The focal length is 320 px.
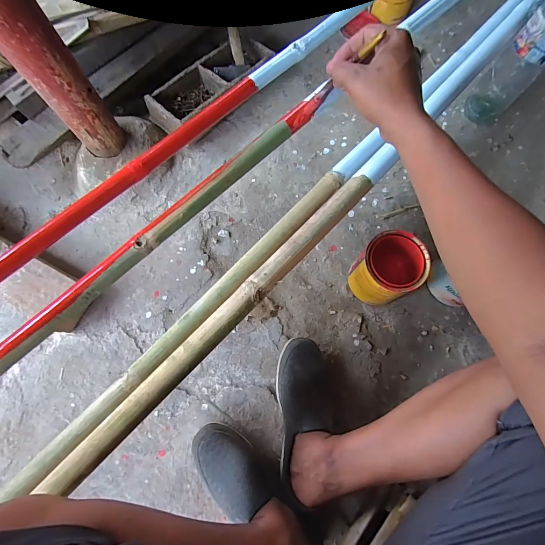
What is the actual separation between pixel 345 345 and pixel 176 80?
0.669 metres

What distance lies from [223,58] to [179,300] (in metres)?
0.553

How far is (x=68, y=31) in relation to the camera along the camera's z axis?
0.581 meters

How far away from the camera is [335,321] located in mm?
650

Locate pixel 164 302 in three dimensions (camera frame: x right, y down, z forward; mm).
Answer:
(-218, 61, 651)

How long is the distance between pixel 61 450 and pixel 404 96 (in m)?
0.549

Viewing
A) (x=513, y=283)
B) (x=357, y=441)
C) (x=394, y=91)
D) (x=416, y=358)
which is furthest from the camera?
(x=416, y=358)

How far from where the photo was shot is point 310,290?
26.34 inches

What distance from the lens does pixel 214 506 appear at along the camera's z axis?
565 mm

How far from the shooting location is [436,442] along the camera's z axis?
39.9 centimetres

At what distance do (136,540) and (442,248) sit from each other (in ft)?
1.335

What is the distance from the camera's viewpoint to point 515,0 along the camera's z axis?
0.684 meters

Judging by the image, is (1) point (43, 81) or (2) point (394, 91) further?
(1) point (43, 81)

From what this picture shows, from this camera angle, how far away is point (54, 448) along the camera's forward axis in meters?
0.387

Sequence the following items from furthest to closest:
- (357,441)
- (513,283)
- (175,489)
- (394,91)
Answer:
1. (175,489)
2. (357,441)
3. (394,91)
4. (513,283)

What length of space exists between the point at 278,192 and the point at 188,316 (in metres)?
0.376

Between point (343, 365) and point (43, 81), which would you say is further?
point (343, 365)

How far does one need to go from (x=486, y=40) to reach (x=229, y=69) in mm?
526

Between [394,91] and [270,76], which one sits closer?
[394,91]

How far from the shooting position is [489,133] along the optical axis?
762 millimetres

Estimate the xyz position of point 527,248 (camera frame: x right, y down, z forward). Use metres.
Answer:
(0.201, -0.019, 0.255)

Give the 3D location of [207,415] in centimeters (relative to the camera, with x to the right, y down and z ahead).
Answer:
(-12.1, 26.6, 60.2)

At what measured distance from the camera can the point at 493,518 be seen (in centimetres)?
32.7
